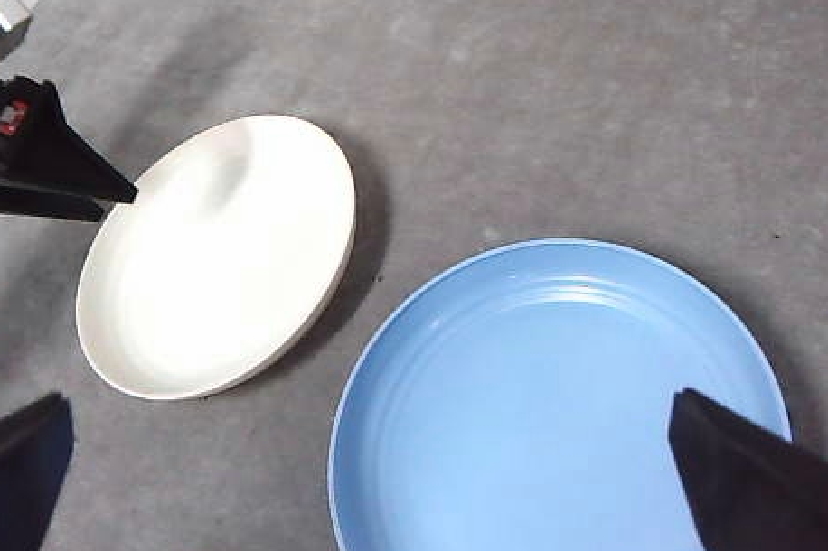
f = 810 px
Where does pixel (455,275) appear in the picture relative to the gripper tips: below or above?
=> Pixel (455,275) appears above the gripper tips in the picture.
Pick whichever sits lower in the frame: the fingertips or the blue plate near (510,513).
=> In the frame, the blue plate near (510,513) appears lower than the fingertips.
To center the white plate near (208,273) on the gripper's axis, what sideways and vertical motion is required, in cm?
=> The gripper should go 10.3 cm left and 14.7 cm down.
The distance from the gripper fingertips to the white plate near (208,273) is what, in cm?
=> Looks like 40.9 cm.
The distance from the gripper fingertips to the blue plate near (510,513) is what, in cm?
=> Looks like 26.3 cm.
